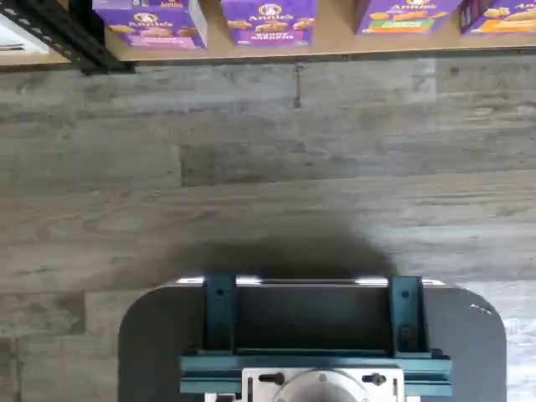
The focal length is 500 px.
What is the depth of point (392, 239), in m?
0.979
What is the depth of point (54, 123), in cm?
100.3
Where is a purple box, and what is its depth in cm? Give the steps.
Pixel: (257, 23)
Opposite edges: (228, 23), (314, 23)
Span in pixels = 314 − 228 = 86 px
Actual span ≈ 13.7 cm
Distance = focal length × actual span / span in pixels = 500 × 13.7 / 86 = 79.7 cm
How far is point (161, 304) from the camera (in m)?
0.653
